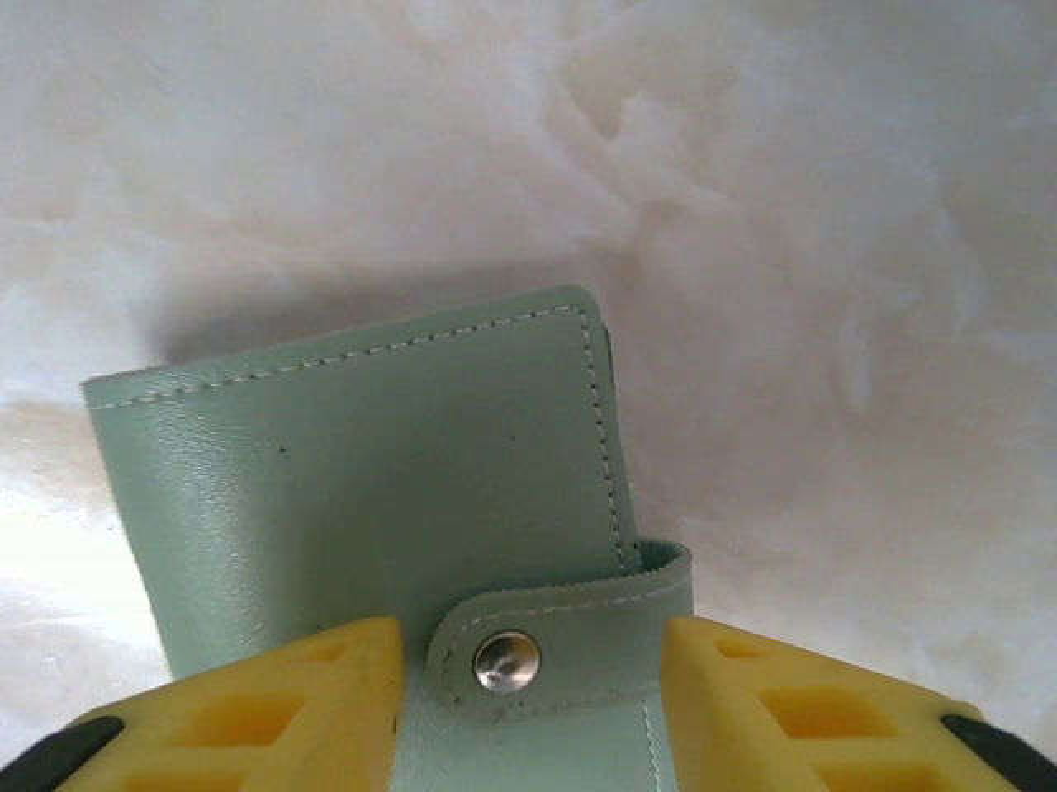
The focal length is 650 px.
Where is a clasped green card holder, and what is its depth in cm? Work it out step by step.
Location: (420, 471)
Edges: (158, 628), (636, 534)
Size in the image = √((636 - 158)² + (628 - 534)²) = 487 px
True size ≈ 7.0 cm
Distance = focal length · true size / size in the image = 650 · 7.0 / 487 = 9.3 cm
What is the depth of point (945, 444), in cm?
12.9
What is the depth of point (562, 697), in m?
0.10
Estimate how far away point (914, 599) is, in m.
0.14
